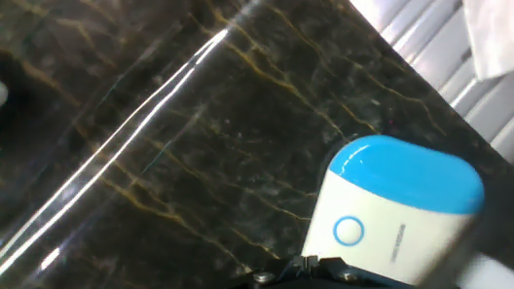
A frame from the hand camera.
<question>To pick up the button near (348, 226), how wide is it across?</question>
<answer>I'd estimate 1.0 in.</answer>
